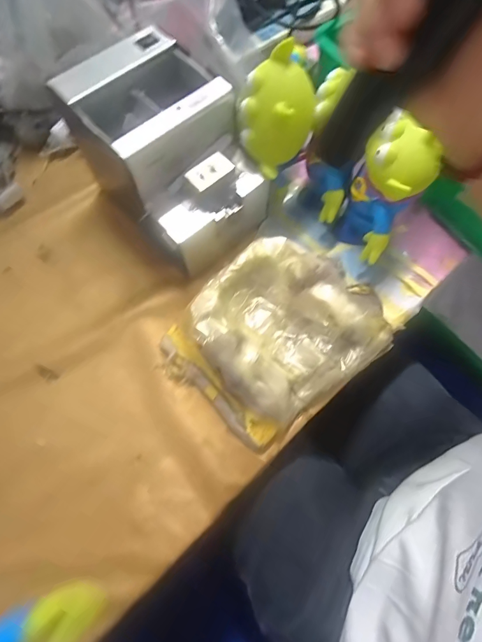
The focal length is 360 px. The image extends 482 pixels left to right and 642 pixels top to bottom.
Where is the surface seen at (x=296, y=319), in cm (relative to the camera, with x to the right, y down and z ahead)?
(5.9, -0.2, 38.5)

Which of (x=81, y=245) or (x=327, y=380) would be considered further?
(x=81, y=245)

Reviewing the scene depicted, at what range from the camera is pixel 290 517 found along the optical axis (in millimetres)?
383

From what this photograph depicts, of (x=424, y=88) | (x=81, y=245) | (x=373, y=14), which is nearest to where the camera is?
(x=373, y=14)

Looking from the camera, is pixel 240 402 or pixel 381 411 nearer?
pixel 240 402

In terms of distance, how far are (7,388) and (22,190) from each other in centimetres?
26.0

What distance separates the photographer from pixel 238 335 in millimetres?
347

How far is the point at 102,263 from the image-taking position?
17.21 inches

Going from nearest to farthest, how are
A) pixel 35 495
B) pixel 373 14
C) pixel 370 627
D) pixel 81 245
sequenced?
pixel 373 14 → pixel 370 627 → pixel 35 495 → pixel 81 245

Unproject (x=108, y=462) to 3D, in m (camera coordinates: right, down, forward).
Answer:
(-0.129, 0.138, 0.355)

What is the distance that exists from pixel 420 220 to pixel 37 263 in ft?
1.54

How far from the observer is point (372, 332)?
37.4cm

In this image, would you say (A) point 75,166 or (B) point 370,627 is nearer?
(B) point 370,627

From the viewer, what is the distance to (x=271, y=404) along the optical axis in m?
0.34

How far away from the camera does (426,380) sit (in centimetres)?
48.8

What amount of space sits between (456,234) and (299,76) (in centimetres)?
25.3

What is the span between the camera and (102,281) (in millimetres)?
426

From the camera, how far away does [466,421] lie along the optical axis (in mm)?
464

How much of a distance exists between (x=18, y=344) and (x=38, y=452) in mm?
121

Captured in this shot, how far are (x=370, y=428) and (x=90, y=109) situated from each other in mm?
470

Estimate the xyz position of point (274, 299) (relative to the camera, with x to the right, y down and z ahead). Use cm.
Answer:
(3.6, -2.4, 39.1)

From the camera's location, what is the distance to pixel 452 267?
0.43m

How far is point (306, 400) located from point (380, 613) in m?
0.17
